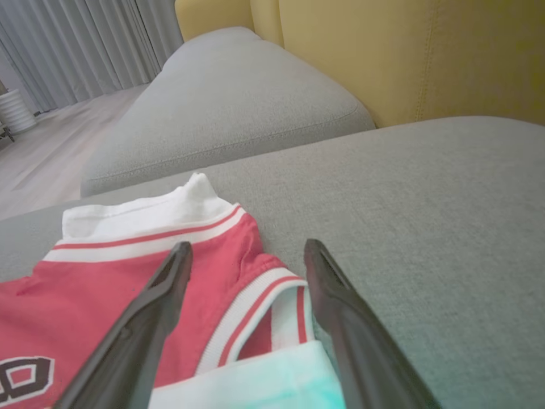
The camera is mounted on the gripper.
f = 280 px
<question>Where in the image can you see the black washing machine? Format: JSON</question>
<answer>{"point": null}</answer>
<question>Point to a yellow backrest. Format: JSON</question>
<answer>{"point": [391, 51]}</answer>
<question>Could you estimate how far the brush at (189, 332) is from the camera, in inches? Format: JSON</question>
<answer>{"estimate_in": null}</answer>
